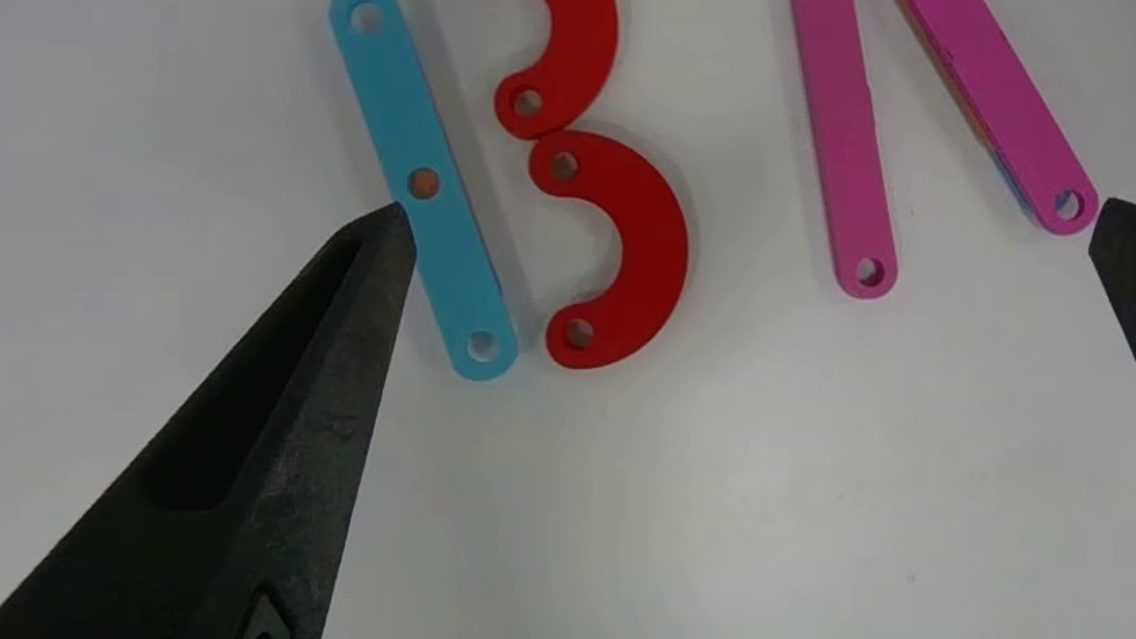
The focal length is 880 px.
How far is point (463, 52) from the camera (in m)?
0.27
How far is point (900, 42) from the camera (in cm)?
27.8
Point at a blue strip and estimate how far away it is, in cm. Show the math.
Location: (371, 31)
Edge pixels: (391, 192), (456, 169)
Size in pixels = sqrt((456 - 391)^2 + (192 - 169)^2) = 69 px
True size: about 2.0 cm
Distance = focal length * true size / size in pixels = 880 * 2.0 / 69 = 25.5 cm
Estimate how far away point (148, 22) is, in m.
0.26
